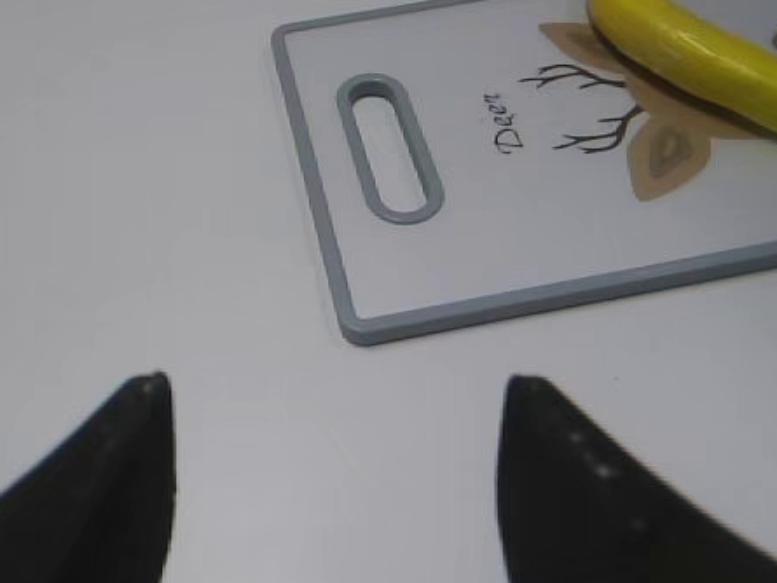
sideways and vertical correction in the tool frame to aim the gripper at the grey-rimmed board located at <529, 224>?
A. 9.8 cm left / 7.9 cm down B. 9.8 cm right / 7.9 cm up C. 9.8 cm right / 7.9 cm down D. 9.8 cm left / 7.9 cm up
C. 9.8 cm right / 7.9 cm down

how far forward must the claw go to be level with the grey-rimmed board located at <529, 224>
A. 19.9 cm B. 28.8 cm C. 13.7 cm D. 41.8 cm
B. 28.8 cm

